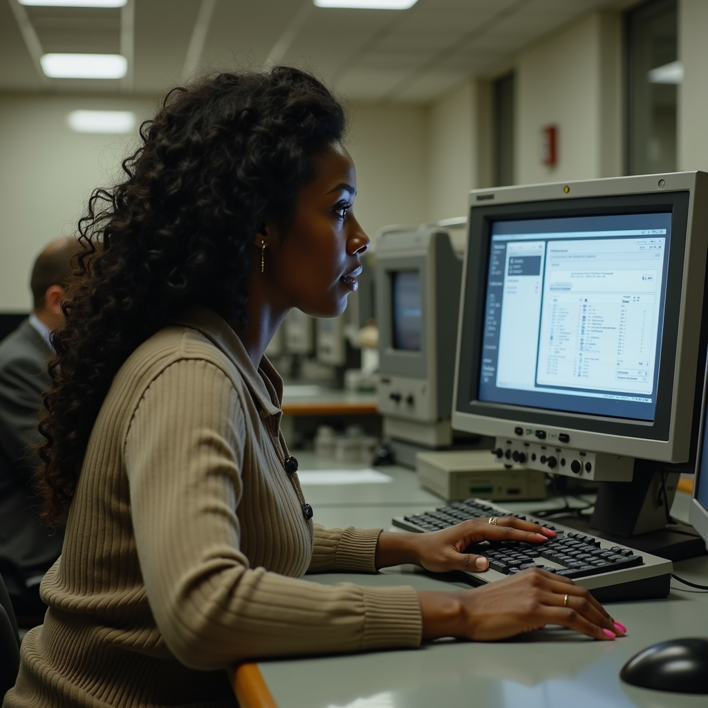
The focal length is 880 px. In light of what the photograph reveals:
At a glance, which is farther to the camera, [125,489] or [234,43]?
[234,43]

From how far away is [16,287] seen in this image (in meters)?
7.11

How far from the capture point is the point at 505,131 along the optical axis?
677cm

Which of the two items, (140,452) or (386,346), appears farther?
(386,346)

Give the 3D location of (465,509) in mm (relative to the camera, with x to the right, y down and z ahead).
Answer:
(175, 243, 1384)

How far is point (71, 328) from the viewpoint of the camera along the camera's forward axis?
1.07 m

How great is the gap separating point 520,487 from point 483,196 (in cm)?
58

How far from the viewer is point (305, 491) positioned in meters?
1.91

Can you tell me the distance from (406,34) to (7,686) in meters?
5.15

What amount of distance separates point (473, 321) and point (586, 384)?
272 millimetres

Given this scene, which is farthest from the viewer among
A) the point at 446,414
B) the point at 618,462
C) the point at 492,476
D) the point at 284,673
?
the point at 446,414

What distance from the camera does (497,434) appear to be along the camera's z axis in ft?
4.67

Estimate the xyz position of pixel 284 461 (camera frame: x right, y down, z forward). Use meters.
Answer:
(-0.08, 0.13, 1.08)

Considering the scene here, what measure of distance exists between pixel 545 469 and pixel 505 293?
292mm

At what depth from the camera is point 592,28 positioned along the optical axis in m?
5.12

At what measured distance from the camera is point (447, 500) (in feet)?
5.72

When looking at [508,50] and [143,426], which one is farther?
[508,50]

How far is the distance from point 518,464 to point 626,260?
14.7 inches

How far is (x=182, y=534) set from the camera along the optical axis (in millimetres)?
783

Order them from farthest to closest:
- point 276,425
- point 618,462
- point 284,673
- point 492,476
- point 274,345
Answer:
point 274,345 → point 492,476 → point 618,462 → point 276,425 → point 284,673

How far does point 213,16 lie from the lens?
205 inches

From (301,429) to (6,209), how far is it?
5.20m

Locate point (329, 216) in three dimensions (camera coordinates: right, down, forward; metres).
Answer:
(-0.03, -0.17, 1.09)
